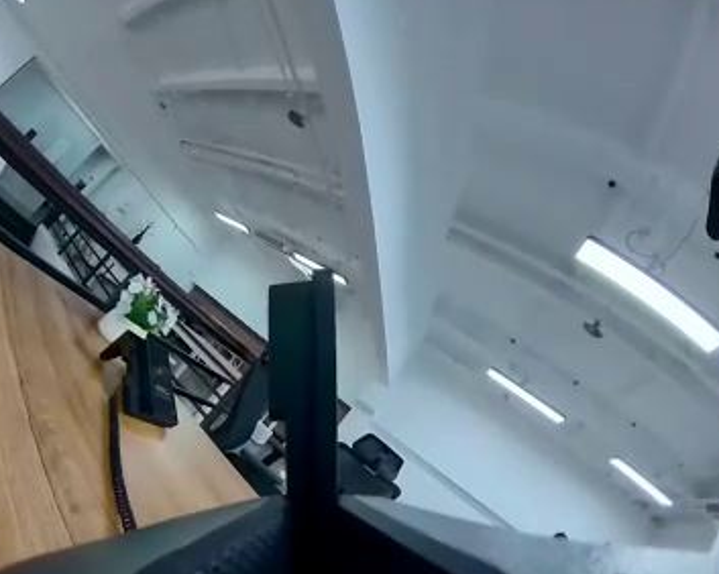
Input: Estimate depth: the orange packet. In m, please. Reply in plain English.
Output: I can't answer that: there isn't an orange packet in the photo.
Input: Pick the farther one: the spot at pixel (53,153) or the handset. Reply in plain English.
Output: I'd go with the spot at pixel (53,153).
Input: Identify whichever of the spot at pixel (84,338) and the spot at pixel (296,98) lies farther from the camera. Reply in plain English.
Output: The spot at pixel (296,98) is the more distant one.
